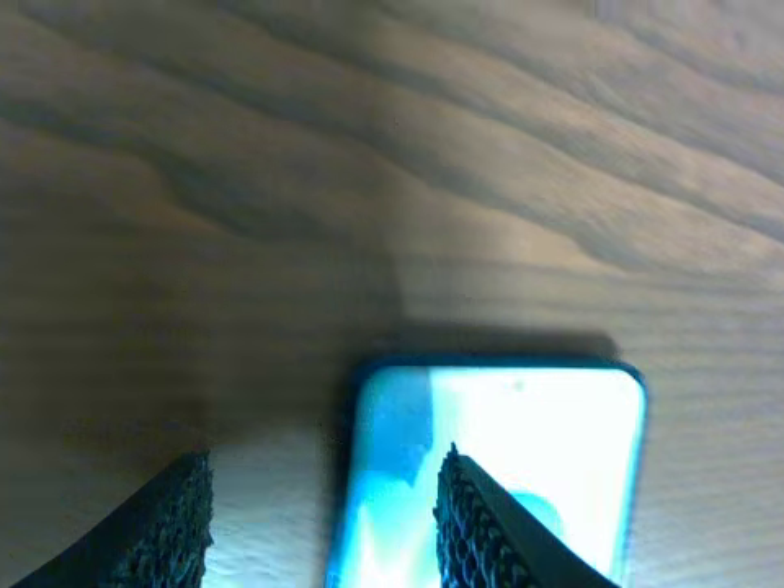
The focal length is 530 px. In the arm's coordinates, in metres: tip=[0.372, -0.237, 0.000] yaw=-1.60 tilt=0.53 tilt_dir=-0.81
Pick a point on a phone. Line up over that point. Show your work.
Phone: at (541, 417)
Where the gripper would land: (300, 460)
Gap right in the picture ≈ 0.052 m
Gap up in the picture ≈ 0.006 m
Picture right, in the arm's axes = (cos(yaw), sin(yaw)) = (cos(-1.60), sin(-1.60)) = (-0.029, -1.000)
Picture up, in the arm's axes = (-sin(yaw), cos(yaw)) = (1.000, -0.029)
Move = gap right * picture right + gap up * picture up = 0.052 * (-0.029, -1.000) + 0.006 * (1.000, -0.029) = (0.004, -0.052) m
New position = tip + move = (0.372, -0.237) + (0.004, -0.052) = (0.376, -0.289) m
Length of the move = sqrt(0.004^2 + (-0.052)^2) = 0.052 m
Lined up already (within 0.02 m)? 0.052 >= 0.02, so no
